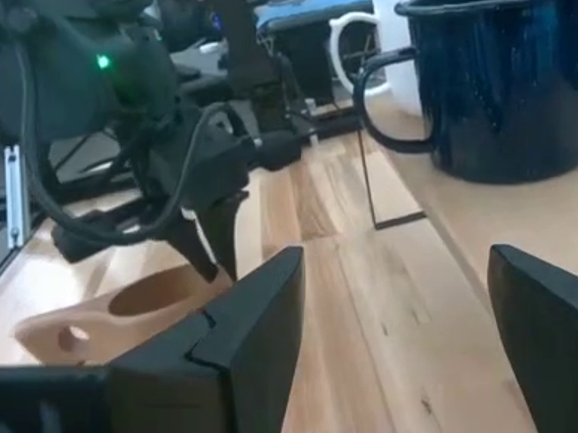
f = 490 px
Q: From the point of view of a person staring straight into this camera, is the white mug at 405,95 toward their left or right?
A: left
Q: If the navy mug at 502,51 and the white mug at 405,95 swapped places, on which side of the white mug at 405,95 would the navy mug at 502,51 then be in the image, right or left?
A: left
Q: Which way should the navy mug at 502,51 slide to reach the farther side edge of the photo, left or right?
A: left
